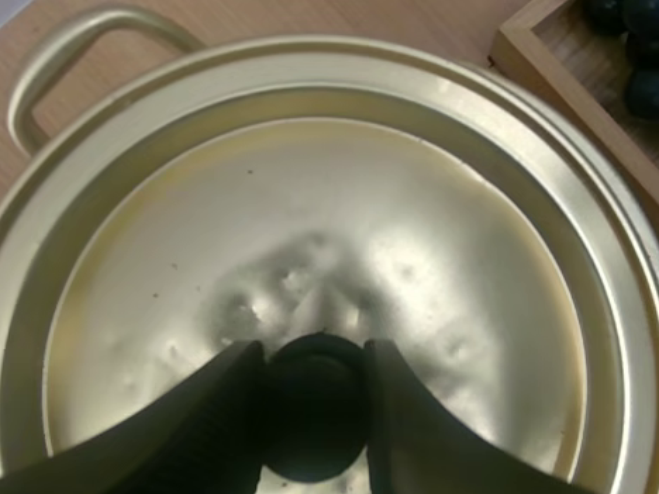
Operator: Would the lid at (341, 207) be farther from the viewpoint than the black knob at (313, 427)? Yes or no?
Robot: Yes
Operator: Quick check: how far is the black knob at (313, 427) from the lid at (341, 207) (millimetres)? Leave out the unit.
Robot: 57
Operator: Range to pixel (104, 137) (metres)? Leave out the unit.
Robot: 0.145
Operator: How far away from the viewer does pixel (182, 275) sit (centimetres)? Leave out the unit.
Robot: 15.1
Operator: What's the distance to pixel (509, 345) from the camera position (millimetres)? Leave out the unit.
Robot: 137
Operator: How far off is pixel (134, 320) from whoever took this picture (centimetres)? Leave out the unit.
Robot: 15.3
